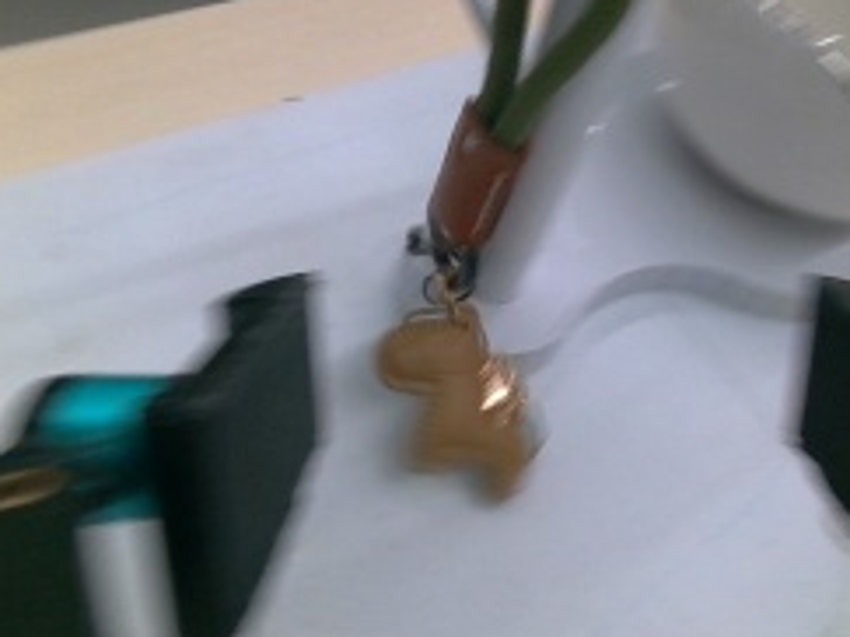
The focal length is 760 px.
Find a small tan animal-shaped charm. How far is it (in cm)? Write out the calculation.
Location: (438, 365)
Opposite edges: (425, 312), (497, 498)
Apparent size = √((497 − 425)² + (498 − 312)²) = 199 px
True size ≈ 5.6 cm
Distance from the camera = focal length × true size ÷ apparent size = 760 × 5.6 ÷ 199 = 21.4 cm
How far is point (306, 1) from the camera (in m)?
0.34
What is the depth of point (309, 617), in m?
0.19
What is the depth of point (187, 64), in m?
0.30
